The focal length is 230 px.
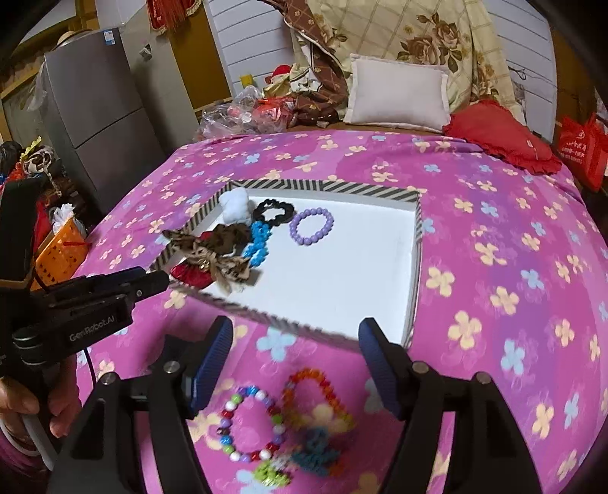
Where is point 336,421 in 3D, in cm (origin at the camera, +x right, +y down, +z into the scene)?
(3.6, 13.4, 15.6)

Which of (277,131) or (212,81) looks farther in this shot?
(212,81)

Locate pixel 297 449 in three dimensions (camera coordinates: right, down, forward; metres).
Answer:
(0.003, 0.151, 0.141)

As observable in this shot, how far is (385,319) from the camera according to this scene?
0.210 metres

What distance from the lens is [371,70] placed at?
0.664 meters

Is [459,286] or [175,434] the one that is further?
[459,286]

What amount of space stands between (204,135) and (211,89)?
1.878 feet

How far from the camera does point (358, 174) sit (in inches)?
15.96

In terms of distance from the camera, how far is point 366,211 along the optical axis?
1.053 ft

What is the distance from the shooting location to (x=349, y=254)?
0.905 ft

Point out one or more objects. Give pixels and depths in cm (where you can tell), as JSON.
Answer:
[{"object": "pink flowered bedspread", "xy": [494, 236]}, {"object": "brown scrunchie", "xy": [228, 236], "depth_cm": 29.7}, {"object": "white fluffy pompom", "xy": [236, 207], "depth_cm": 33.6}, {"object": "multicolour bead bracelet", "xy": [249, 426]}, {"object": "black scrunchie", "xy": [274, 213], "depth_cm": 36.3}, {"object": "leopard-print bow", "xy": [213, 262], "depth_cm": 28.5}]

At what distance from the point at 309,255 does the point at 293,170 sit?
22.8cm

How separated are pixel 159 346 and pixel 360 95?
968 millimetres

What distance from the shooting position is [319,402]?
0.171 metres

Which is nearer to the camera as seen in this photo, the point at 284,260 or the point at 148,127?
the point at 284,260

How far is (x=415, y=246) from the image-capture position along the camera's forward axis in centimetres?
24.7

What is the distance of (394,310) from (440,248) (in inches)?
4.44

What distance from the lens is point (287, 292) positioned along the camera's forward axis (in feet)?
0.847
